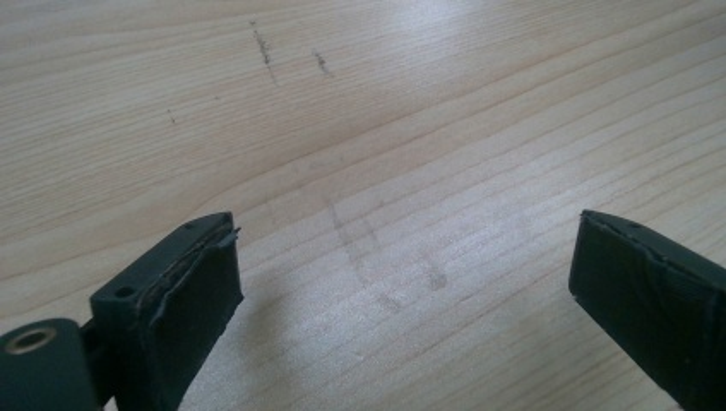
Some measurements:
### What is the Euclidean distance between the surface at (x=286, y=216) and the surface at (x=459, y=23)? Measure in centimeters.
Approx. 11.9 centimeters.

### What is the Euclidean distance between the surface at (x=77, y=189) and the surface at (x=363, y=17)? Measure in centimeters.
Approx. 13.5 centimeters.

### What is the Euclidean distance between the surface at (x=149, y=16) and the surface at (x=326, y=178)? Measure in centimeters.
Approx. 12.4 centimeters.

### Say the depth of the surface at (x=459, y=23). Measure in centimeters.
Approx. 16.8 centimeters.

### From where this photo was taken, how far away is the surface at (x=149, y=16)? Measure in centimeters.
Approx. 17.1 centimeters.

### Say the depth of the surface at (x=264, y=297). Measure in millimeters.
Approx. 112 millimeters.

